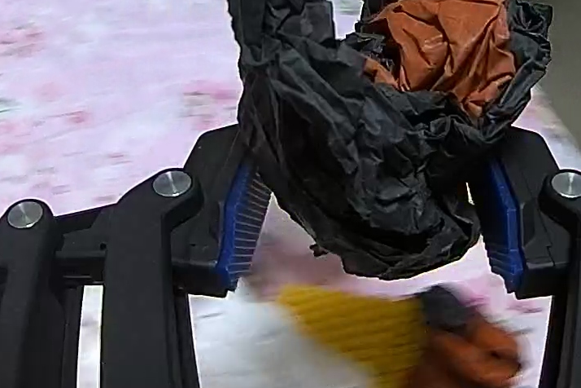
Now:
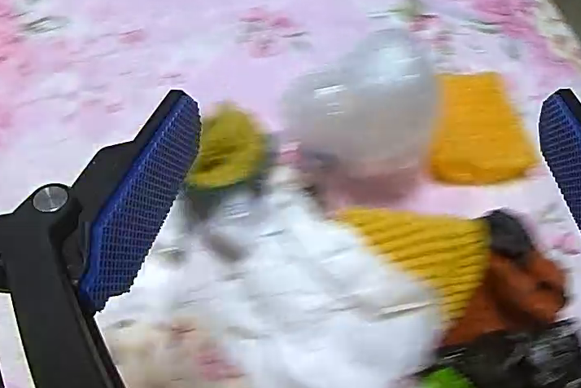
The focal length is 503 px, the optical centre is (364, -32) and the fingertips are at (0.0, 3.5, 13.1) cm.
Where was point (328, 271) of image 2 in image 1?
[264, 352]
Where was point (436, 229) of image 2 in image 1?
[370, 309]
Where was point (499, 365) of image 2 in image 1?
out of view
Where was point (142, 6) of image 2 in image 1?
[88, 84]
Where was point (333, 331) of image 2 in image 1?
out of view
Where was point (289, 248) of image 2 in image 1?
[226, 330]
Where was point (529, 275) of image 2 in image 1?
[475, 345]
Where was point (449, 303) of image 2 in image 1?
[384, 382]
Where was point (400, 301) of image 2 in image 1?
[336, 381]
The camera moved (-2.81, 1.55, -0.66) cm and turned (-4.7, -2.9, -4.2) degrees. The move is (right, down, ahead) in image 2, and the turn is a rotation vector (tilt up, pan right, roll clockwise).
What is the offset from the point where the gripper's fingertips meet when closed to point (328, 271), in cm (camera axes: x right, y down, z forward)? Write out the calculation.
Same point in image 1: (264, 352)
Lens distortion: too large to triangulate
Depth by eye ~ 17.7 cm
Right of the camera ~ -1.5 cm
Down from the camera ~ 12.3 cm
From the fingertips = (right, down, depth) - fingertips = (-1.5, 12.3, 17.7) - (0.0, 3.5, 13.1) = (-1.5, 8.8, 4.6) cm
Would closing now pinch that exact spot? no
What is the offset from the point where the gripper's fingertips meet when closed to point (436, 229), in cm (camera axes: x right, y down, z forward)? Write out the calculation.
Same point in image 1: (370, 309)
Lens distortion: too large to triangulate
Depth by eye ~ 18.4 cm
Right of the camera ~ 2.9 cm
Down from the camera ~ 10.6 cm
From the fingertips = (right, down, depth) - fingertips = (2.9, 10.6, 18.4) - (0.0, 3.5, 13.1) = (2.9, 7.1, 5.3) cm
Would closing now pinch that exact spot? no
